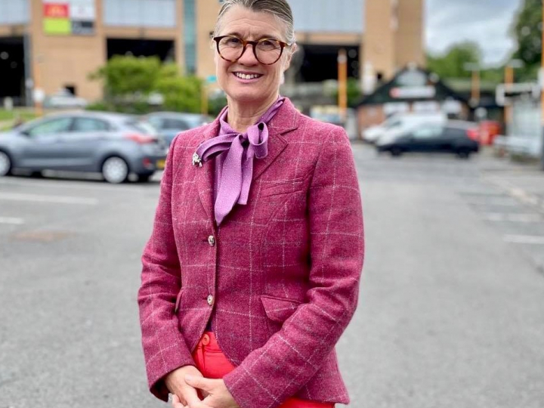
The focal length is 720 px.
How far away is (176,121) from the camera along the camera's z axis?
1950 centimetres

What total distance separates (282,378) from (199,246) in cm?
43

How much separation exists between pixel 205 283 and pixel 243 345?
20 centimetres

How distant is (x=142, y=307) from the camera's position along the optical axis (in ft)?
7.13

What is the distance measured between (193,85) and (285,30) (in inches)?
1837

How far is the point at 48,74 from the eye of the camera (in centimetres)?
6925

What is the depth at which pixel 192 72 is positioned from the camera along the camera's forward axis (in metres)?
69.2

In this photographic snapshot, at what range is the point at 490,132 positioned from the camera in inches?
1884

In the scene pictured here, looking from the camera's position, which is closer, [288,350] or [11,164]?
[288,350]

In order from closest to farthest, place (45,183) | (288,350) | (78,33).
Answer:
(288,350)
(45,183)
(78,33)

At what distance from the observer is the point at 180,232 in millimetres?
2079

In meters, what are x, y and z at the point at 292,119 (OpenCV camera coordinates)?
(0.06, -0.24, 2.05)

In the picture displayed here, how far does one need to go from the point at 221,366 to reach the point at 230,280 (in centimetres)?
25

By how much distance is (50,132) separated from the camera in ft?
52.7

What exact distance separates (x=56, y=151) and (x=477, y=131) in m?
23.1

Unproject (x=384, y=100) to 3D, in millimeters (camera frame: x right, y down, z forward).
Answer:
(7950, -7312, 50411)

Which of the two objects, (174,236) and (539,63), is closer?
(174,236)

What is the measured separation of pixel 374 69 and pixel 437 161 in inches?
1754

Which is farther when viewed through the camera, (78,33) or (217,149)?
(78,33)

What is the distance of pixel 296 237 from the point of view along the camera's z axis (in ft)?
6.36

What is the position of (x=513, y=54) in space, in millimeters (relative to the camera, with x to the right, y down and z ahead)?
(26221, -16291, 77639)

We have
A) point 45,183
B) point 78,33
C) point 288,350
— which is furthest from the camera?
point 78,33

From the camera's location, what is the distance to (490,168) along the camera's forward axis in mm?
25365
